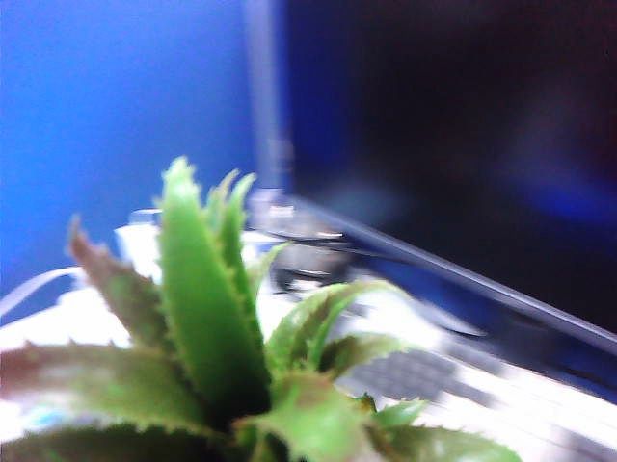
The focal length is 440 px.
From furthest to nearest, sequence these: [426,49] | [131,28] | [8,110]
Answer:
[131,28]
[8,110]
[426,49]

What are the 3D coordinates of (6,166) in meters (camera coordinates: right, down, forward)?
(-0.385, -0.080, 0.551)

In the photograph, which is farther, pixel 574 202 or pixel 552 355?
pixel 552 355

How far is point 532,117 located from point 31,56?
55.7cm

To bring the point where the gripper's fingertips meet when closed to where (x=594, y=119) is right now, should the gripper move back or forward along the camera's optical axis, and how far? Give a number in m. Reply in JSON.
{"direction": "forward", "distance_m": 0.219}

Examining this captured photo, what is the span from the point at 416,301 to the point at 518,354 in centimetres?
17.5

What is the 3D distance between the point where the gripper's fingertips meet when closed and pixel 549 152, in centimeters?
32.8

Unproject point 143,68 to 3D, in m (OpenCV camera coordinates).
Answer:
(-0.244, -0.230, 0.629)

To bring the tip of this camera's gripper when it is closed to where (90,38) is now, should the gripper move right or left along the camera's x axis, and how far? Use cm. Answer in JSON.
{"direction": "left", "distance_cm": 28.0}

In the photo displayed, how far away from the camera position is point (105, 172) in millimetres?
642

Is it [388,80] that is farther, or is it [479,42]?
[388,80]

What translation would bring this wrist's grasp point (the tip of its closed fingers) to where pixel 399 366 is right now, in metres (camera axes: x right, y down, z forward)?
(0.108, 0.121, 0.413)

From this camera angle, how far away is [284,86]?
20.37 inches

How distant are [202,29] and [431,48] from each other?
1.405 feet

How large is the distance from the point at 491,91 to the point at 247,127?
51.8cm

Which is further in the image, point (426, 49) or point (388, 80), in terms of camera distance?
point (388, 80)

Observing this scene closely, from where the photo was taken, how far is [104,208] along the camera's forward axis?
2.163 ft

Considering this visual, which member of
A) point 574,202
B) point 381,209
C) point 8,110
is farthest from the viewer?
point 8,110

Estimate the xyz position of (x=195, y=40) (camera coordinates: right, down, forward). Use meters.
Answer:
(-0.181, -0.288, 0.671)

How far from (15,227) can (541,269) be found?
2.054 ft

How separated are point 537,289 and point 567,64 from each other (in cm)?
18.9

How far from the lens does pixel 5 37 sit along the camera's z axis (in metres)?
0.503

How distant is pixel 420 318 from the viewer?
2.119ft

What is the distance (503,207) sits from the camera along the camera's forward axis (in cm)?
38.5

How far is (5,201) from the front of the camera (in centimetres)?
56.3

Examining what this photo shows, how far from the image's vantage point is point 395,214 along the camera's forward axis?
471mm

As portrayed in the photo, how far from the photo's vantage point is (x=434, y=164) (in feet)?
1.369
